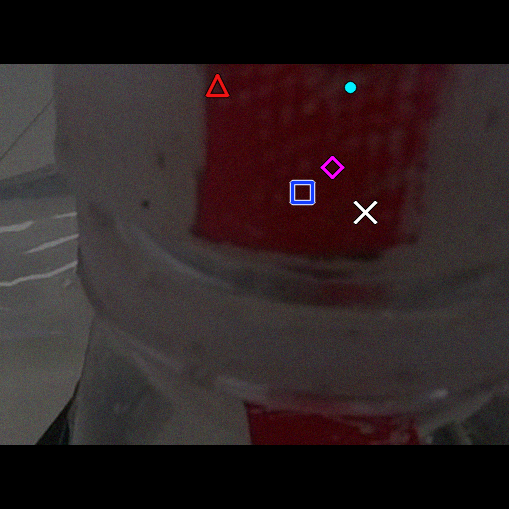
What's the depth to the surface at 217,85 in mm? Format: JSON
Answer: {"answer_mm": 71}
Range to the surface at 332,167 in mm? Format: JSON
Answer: {"answer_mm": 78}
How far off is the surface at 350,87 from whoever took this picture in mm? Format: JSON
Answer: {"answer_mm": 70}
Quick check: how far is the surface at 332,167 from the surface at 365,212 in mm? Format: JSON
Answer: {"answer_mm": 8}
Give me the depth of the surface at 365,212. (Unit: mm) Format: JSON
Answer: {"answer_mm": 82}
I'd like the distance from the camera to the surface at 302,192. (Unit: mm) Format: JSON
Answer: {"answer_mm": 78}
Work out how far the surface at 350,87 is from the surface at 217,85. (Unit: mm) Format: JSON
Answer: {"answer_mm": 14}
